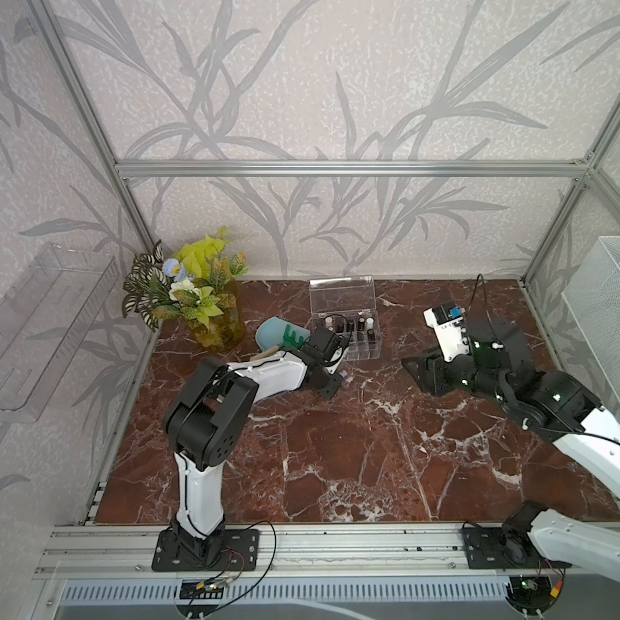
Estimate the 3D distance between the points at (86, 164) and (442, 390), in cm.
92.3
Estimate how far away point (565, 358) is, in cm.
109.2
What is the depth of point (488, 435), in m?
0.91
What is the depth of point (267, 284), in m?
1.23
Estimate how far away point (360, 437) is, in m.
0.90
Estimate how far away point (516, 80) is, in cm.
83.5
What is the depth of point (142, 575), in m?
0.73
